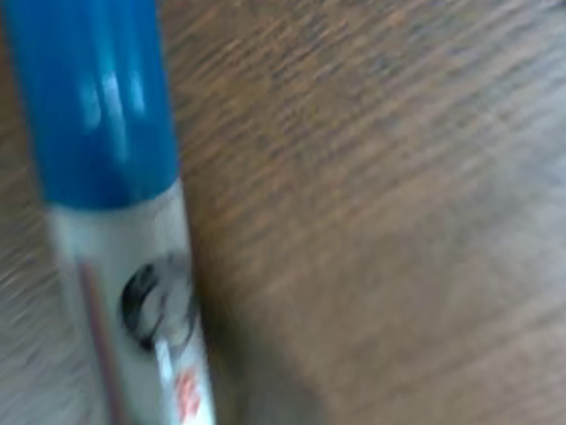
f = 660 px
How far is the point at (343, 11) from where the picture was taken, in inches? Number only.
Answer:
2.8
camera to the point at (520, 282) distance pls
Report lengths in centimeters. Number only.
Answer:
8.8
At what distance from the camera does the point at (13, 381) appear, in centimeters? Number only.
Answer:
9.4
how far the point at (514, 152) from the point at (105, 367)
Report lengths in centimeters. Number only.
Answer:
5.4
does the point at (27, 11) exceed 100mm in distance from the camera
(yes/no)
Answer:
no
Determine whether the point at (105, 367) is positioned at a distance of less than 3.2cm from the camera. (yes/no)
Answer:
no
